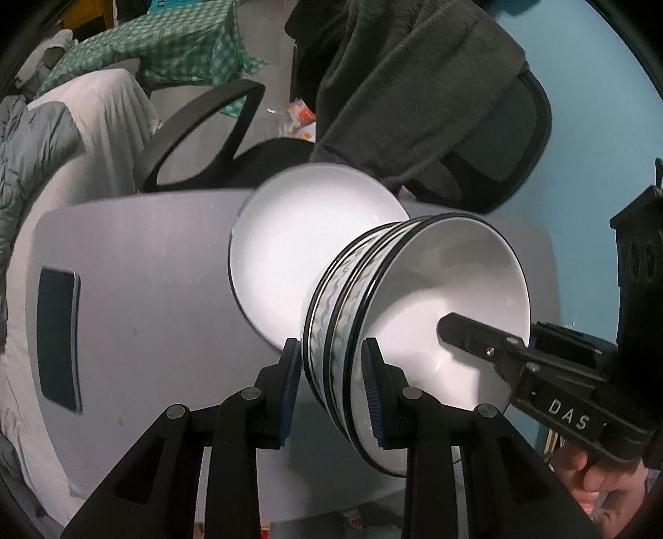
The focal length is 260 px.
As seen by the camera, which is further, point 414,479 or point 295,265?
point 295,265

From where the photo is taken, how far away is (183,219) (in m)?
0.212

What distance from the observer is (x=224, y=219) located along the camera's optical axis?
0.225m

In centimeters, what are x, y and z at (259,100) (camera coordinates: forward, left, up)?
(37.7, 13.2, 33.6)

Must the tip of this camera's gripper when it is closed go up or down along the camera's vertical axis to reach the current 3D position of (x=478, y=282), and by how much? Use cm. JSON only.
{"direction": "up", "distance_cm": 3.4}

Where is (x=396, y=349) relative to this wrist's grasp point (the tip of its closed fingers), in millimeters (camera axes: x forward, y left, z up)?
(15, -40, -7)

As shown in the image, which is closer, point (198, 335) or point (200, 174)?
point (198, 335)

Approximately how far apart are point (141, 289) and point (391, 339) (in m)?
0.219

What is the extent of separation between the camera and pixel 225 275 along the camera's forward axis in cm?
22.0

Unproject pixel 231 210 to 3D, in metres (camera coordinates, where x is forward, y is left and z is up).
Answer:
(0.229, 0.095, 0.068)

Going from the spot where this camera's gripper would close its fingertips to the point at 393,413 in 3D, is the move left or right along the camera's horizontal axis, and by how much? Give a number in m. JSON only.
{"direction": "right", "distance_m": 0.019}

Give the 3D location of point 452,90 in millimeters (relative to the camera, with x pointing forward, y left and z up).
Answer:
(277, -188, 291)

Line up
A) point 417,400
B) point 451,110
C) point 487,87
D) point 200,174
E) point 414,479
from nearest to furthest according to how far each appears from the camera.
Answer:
point 414,479, point 417,400, point 487,87, point 451,110, point 200,174

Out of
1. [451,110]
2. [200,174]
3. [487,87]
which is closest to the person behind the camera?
[487,87]

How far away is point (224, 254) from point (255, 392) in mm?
175

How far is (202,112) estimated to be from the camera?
11.24 inches

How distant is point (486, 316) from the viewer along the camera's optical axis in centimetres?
13.2

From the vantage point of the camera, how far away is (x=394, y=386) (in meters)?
0.080

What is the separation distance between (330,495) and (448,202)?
51.7cm

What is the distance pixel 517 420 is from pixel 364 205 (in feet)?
1.529

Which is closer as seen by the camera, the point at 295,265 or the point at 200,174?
the point at 295,265

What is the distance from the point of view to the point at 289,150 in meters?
0.480

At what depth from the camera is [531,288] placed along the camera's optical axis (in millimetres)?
362

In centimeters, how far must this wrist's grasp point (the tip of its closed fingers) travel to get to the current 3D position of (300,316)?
8.7

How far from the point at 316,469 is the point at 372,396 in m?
0.212

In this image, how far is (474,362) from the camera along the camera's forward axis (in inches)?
4.96

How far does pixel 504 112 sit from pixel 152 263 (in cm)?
51.8
